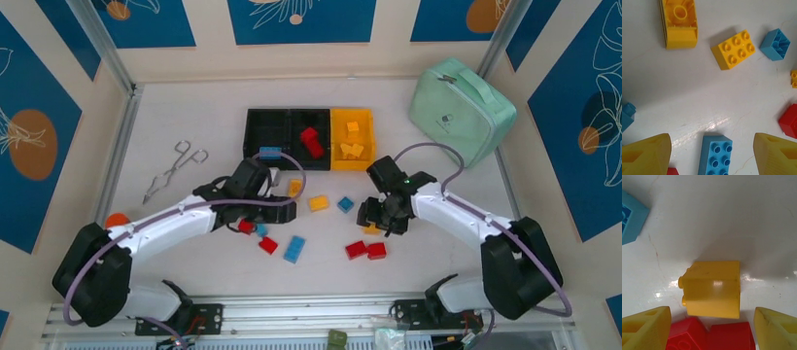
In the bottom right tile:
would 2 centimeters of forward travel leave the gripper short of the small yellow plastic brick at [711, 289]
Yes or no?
No
